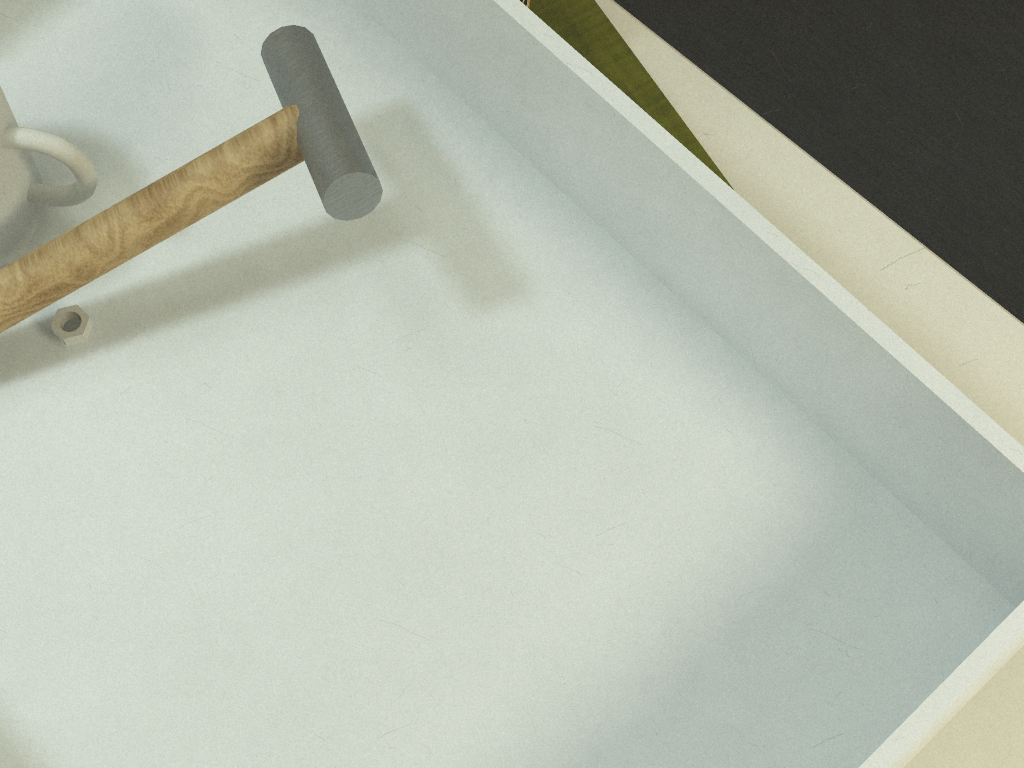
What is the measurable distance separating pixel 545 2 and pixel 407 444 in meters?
0.248

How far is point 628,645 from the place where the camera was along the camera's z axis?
926 mm

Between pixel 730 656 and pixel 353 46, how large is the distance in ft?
1.179

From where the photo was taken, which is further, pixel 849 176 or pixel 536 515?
pixel 849 176

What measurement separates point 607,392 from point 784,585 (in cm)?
12.2

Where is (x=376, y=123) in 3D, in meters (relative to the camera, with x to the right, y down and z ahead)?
(-0.067, -0.128, 1.028)

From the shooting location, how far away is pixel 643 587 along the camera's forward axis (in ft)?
3.071

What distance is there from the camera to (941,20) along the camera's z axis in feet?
6.798

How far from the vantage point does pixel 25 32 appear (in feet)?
3.442

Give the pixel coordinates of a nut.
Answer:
[67, 316]

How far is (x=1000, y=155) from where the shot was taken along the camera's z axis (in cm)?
201.4

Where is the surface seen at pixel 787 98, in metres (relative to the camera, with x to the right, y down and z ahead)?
(0.269, -0.278, 2.039)

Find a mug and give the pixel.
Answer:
(28, 183)

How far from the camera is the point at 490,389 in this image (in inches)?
38.32

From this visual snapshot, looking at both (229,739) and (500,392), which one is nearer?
(229,739)

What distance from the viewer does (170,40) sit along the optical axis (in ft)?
3.435

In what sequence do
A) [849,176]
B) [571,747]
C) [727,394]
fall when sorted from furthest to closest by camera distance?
[849,176], [727,394], [571,747]

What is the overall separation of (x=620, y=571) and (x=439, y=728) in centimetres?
10.7

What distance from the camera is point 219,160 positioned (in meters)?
0.932
